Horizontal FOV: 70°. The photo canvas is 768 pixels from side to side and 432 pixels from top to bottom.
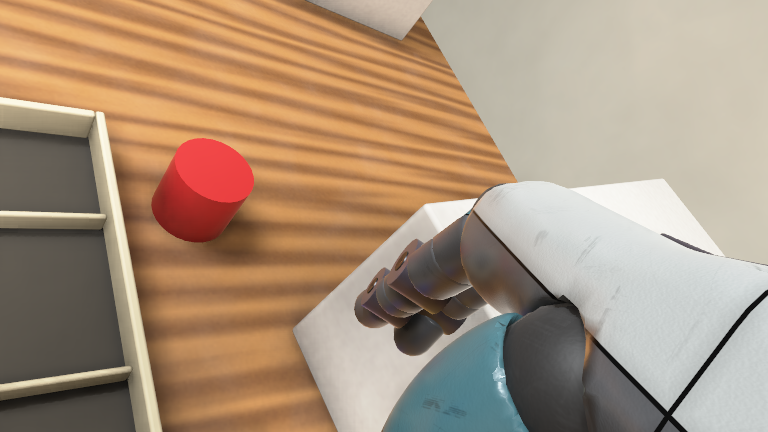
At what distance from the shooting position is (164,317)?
34.6 cm

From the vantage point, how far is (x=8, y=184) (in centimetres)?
32.9

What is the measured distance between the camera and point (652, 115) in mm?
919

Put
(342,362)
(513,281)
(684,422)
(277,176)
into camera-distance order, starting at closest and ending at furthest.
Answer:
(684,422) < (513,281) < (342,362) < (277,176)

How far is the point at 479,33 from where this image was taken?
1.198 m

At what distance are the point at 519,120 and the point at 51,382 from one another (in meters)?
0.993

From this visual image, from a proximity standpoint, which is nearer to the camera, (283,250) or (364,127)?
(283,250)

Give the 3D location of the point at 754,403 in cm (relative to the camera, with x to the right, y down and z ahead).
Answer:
(4.4, 2.2, 6.5)

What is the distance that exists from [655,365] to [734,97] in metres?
0.924

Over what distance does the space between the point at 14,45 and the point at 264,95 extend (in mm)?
207

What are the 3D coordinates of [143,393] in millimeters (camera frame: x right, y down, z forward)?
(-125, 92, 283)

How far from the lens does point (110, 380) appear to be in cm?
29.3

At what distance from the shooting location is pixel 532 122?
42.96 inches

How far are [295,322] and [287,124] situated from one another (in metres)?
0.215

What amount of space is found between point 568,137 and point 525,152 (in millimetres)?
96

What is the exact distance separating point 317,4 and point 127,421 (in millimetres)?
571

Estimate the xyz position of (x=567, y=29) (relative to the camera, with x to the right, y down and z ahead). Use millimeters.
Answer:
(350, -356, 1041)

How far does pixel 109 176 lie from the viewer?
345 mm

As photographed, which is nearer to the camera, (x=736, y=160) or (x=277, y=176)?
(x=277, y=176)

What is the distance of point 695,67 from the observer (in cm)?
87.2

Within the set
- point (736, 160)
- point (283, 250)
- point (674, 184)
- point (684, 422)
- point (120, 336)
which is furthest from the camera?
point (674, 184)

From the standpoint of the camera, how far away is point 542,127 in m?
1.074

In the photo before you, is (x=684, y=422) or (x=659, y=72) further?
(x=659, y=72)
